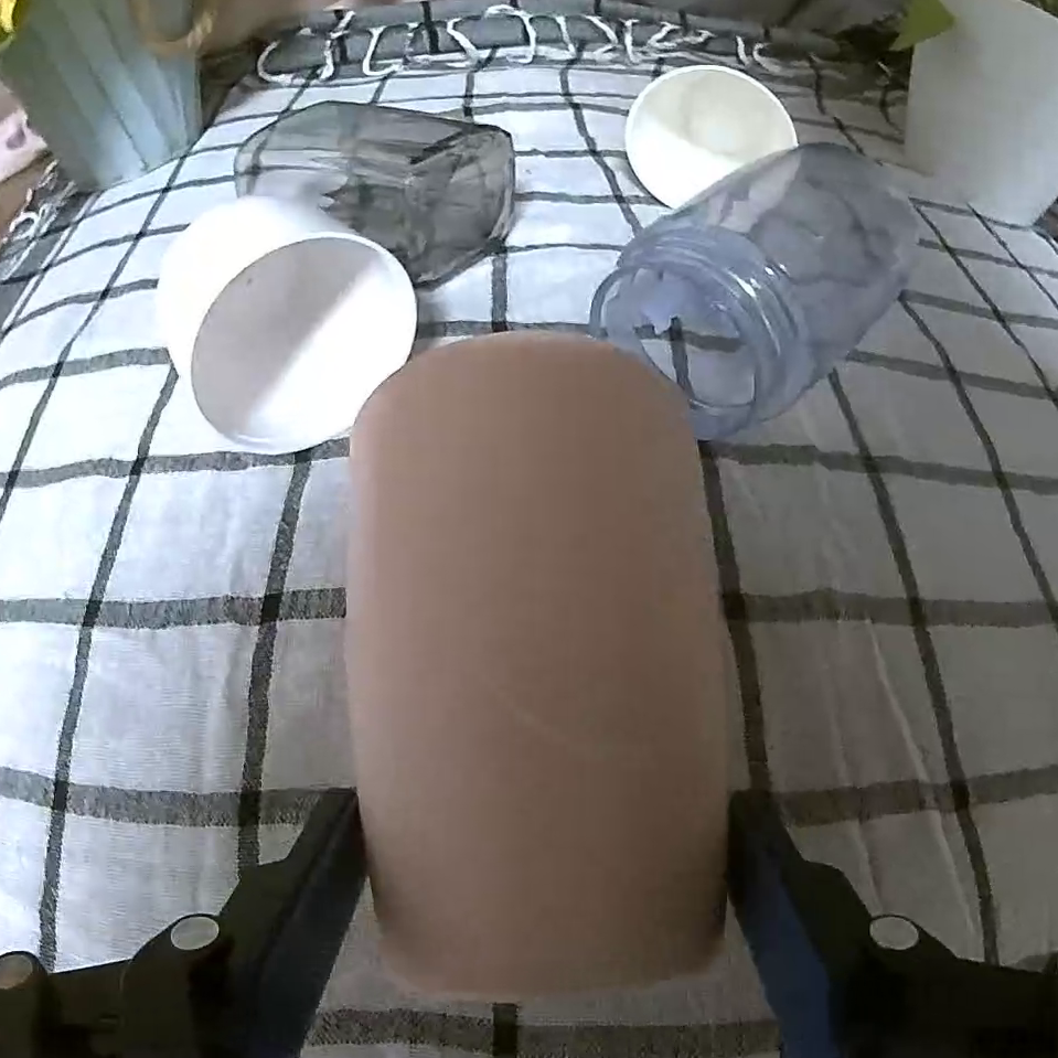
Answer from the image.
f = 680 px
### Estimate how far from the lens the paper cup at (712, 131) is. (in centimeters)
approx. 22.0 cm

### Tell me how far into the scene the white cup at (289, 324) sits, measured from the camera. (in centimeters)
approx. 16.5 cm

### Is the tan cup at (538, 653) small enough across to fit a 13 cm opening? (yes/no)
yes

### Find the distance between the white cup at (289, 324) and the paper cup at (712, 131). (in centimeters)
approx. 19.5 cm

